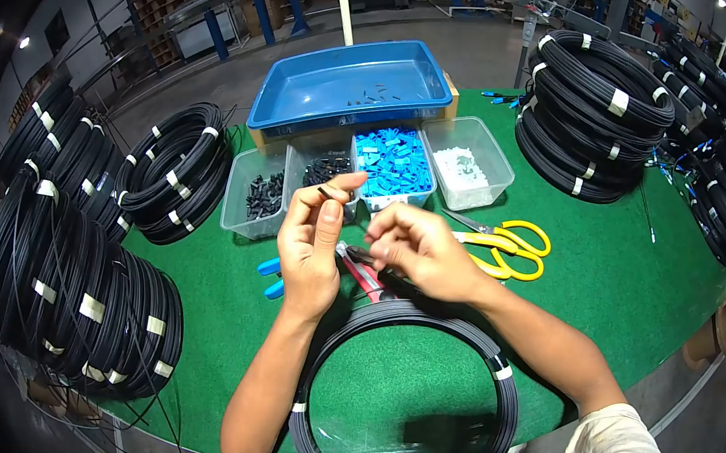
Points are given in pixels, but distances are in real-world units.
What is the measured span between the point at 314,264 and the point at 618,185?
0.556m

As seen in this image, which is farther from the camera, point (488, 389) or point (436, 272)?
point (488, 389)

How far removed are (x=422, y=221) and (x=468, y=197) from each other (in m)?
0.221

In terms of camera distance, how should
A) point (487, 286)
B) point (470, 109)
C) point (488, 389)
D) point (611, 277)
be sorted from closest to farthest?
point (487, 286) < point (488, 389) < point (611, 277) < point (470, 109)

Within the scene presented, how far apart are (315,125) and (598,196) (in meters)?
0.556

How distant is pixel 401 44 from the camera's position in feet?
1.752

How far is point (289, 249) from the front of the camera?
0.238 metres

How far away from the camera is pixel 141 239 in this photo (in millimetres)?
530

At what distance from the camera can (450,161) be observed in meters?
0.500

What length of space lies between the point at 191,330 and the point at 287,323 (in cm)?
27.9

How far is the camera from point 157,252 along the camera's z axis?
499 millimetres

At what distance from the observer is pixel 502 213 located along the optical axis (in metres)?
0.432

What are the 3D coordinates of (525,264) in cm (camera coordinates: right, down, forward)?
(24.6, 6.0, 37.4)

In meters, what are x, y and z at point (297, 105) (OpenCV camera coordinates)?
(-0.130, -0.232, 0.500)

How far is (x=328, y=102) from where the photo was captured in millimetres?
494

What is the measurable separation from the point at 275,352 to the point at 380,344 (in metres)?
0.152

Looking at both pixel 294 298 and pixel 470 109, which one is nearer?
pixel 294 298

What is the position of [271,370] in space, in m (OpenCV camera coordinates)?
(-0.097, 0.147, 0.250)

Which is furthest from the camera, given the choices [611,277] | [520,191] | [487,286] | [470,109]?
[470,109]

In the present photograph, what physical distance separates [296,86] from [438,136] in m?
0.333

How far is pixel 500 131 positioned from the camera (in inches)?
20.94

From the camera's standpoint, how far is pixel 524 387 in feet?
0.924
